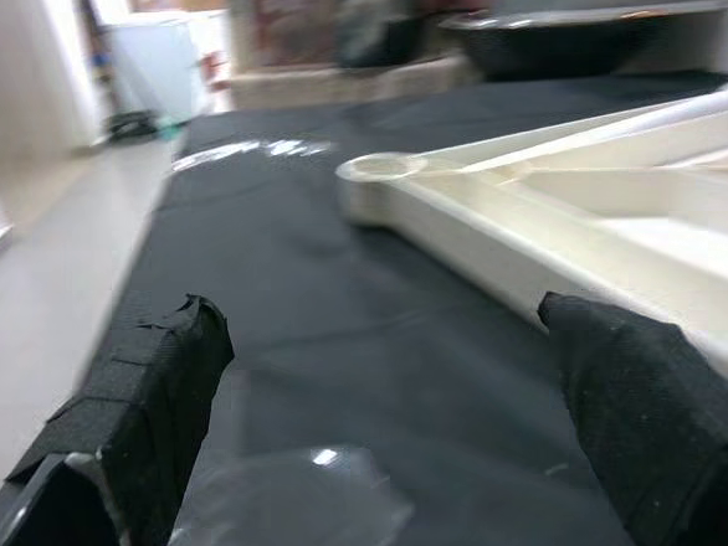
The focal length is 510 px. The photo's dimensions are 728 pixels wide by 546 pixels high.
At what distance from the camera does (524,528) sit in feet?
0.517

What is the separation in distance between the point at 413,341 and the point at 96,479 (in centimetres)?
19.0

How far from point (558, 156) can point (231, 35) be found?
89.4 cm

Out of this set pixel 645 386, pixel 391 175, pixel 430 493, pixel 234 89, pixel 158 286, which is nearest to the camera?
pixel 645 386

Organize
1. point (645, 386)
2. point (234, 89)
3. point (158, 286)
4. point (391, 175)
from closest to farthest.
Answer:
point (645, 386), point (158, 286), point (391, 175), point (234, 89)

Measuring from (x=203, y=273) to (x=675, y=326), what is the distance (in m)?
0.271

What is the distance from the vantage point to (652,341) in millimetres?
76

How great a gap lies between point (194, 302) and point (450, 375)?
0.485ft

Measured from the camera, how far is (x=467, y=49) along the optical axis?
887 millimetres

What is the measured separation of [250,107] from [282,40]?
0.497ft

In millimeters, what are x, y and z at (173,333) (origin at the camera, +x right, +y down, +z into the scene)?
(-31, 10, 82)

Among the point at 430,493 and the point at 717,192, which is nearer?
the point at 430,493

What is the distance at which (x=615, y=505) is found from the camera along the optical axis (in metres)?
0.080

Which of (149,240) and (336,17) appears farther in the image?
(336,17)

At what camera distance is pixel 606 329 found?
0.084 meters

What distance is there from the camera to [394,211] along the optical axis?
13.44 inches

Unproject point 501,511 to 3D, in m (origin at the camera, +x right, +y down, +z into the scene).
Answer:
(0.043, 0.075, 0.162)

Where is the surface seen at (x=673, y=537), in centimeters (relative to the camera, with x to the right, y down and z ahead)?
(4.0, 3.4, 6.7)

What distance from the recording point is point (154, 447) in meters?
0.071

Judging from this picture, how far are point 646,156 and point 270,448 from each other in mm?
367

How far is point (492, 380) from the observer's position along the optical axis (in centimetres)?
21.6

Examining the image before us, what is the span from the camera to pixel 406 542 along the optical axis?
0.154 metres
